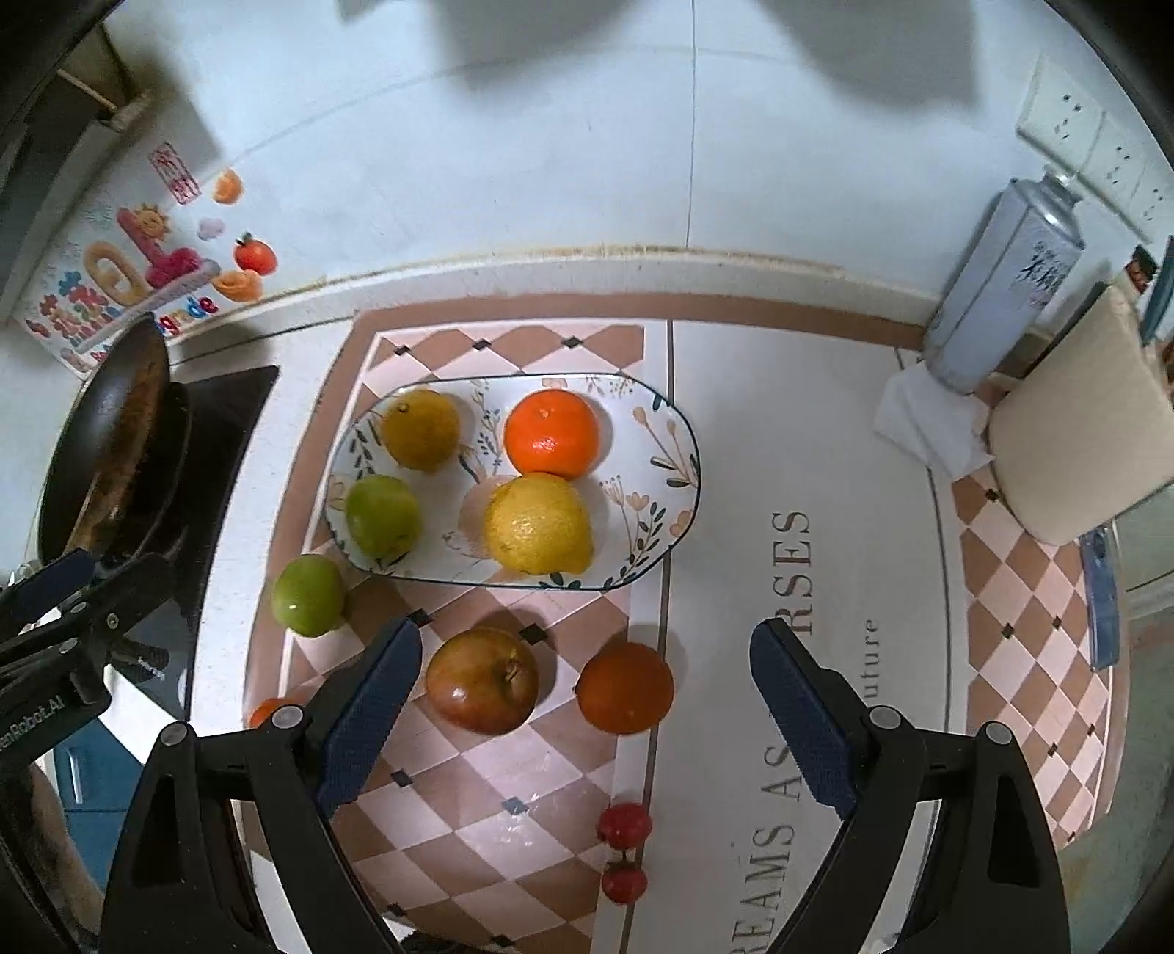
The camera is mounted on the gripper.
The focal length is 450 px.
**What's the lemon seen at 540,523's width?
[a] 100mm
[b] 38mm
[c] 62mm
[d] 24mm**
c

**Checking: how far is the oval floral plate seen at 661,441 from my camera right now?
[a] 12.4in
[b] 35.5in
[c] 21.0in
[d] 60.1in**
a

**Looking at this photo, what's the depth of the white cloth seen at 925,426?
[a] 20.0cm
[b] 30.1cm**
b

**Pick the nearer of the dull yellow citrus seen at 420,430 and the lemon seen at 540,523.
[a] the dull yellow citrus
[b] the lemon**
b

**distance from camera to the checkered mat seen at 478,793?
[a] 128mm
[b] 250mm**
b

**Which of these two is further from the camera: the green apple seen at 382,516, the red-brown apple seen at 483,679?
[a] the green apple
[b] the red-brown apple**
a

